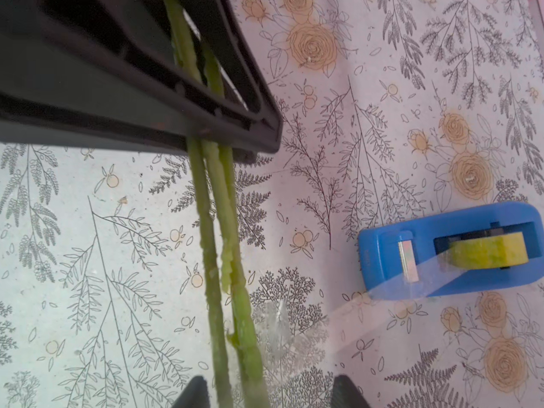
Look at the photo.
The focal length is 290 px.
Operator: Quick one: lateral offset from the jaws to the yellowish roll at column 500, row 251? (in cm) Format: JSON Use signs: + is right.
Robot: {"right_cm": 14.2}
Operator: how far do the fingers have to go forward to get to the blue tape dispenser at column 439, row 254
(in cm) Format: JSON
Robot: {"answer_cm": 11.1}
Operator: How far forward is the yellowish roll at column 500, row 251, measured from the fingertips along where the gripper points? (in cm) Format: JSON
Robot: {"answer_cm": 9.5}
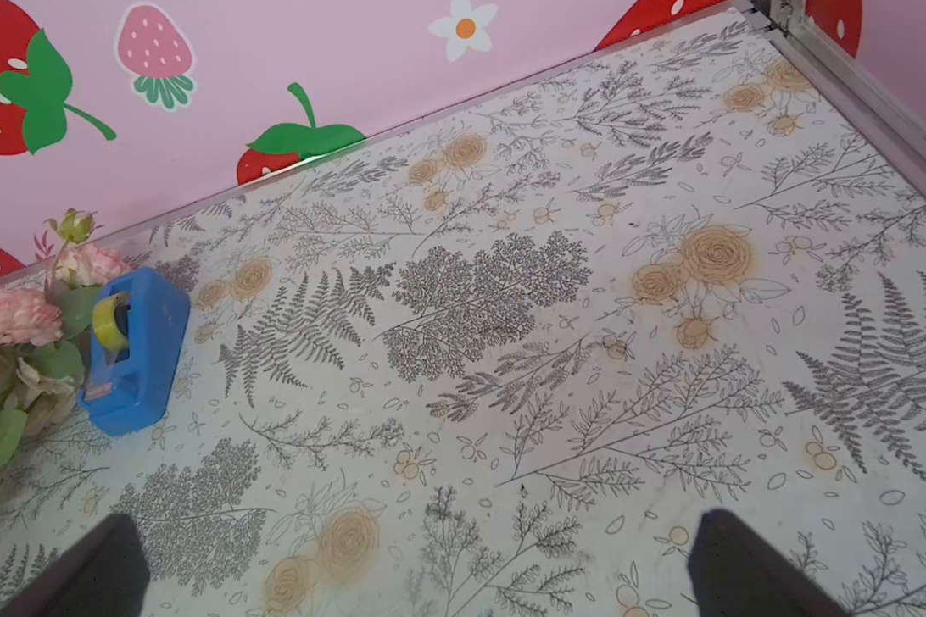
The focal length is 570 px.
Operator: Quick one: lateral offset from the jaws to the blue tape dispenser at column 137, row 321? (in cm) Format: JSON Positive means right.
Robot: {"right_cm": -22.9}
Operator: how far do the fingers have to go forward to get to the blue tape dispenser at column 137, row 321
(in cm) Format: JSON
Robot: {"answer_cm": 31.1}
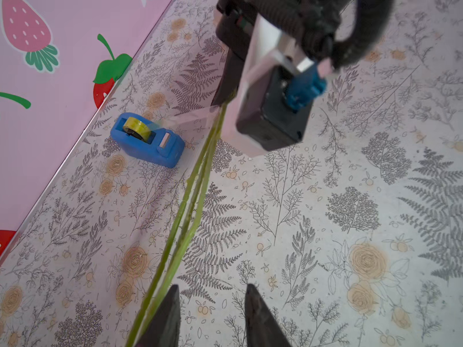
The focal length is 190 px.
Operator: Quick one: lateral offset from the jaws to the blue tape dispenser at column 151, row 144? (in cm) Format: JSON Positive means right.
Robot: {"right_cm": -10.2}
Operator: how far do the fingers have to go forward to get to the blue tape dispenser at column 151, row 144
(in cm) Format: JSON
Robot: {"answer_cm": 23.8}
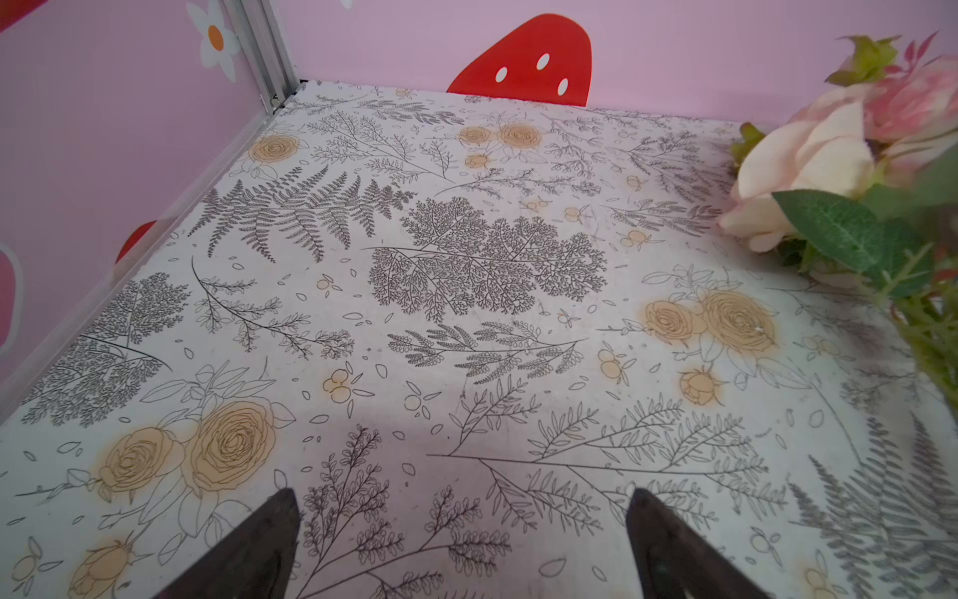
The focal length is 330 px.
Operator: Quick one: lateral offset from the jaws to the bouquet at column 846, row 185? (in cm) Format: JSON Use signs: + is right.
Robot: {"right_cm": 18.8}
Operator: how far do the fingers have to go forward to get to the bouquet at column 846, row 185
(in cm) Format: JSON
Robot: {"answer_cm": 11.2}
